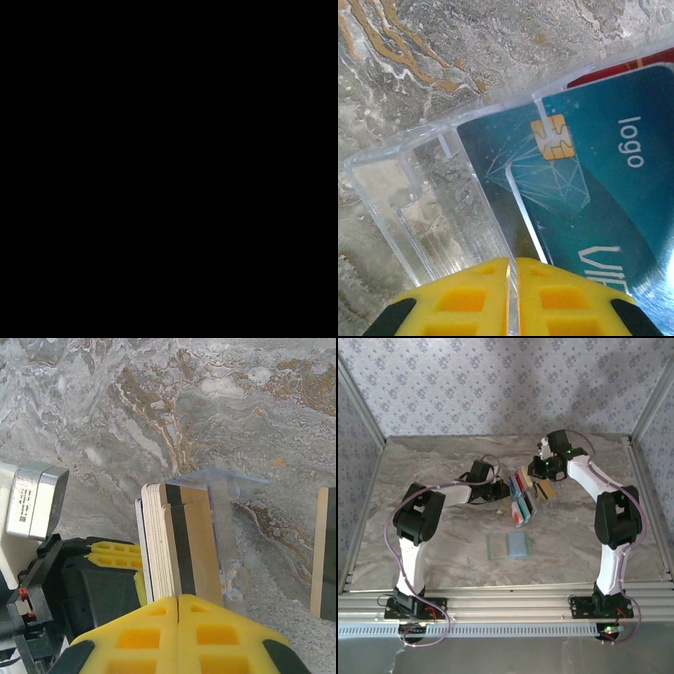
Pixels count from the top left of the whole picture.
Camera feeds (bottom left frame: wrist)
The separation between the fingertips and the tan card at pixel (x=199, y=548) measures 0.030 m.
